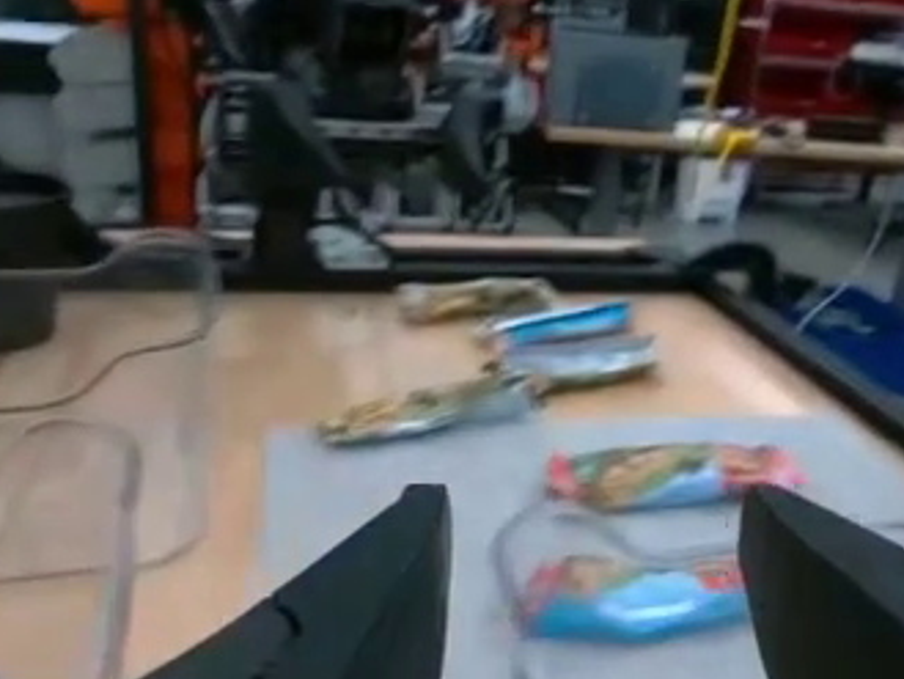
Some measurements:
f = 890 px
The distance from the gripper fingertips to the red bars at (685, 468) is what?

36.9 centimeters

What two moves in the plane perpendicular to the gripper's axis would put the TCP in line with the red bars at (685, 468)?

right by 8.0 centimeters, down by 15.8 centimeters

